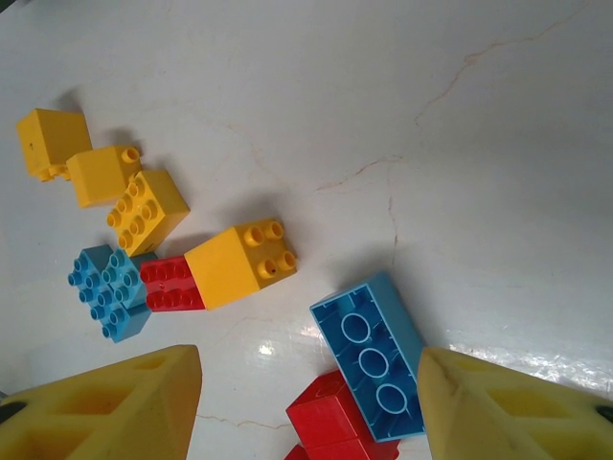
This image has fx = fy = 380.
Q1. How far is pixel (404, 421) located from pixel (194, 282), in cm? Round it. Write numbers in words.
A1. twelve centimetres

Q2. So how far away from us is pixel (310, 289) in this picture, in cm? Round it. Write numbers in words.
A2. nineteen centimetres

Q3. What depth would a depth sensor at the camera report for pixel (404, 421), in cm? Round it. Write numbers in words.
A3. sixteen centimetres

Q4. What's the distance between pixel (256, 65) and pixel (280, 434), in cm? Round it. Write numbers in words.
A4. twenty-one centimetres

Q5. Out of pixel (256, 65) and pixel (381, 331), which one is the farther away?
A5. pixel (256, 65)

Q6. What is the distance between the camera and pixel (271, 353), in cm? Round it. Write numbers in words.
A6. twenty-one centimetres

